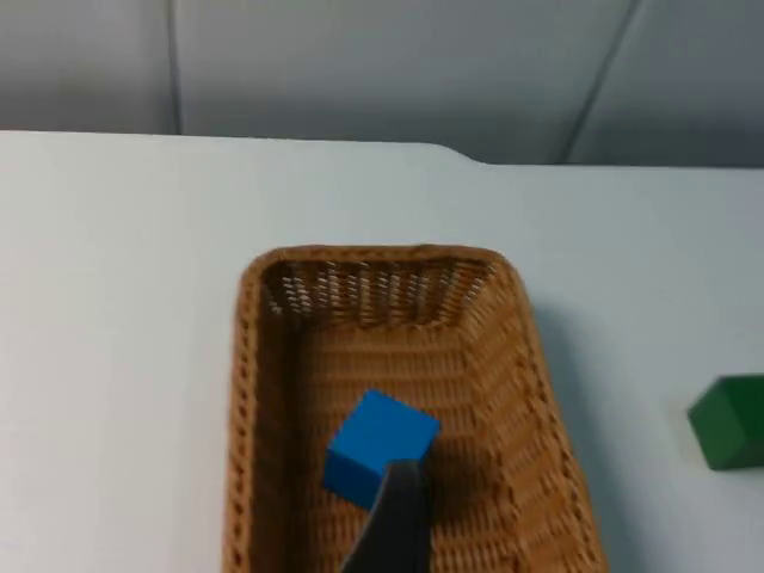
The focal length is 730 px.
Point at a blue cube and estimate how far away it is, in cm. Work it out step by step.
Position in the image: (383, 432)
Edges: (352, 502), (401, 402)
Apparent size = √((401 − 352)² + (502 − 402)²) = 111 px
Actual size ≈ 6.9 cm
Depth = focal length × actual size ÷ apparent size = 730 × 6.9 ÷ 111 = 45.4 cm
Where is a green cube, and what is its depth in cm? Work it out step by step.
Position in the image: (728, 414)
Edges: (726, 376), (726, 468)
Apparent size = 468 − 376 = 92 px
Actual size ≈ 6.3 cm
Depth = focal length × actual size ÷ apparent size = 730 × 6.3 ÷ 92 = 50.0 cm
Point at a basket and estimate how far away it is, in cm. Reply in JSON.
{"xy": [425, 325], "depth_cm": 56.3}
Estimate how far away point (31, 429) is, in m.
0.483
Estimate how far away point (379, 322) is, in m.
0.557
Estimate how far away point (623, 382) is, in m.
0.559
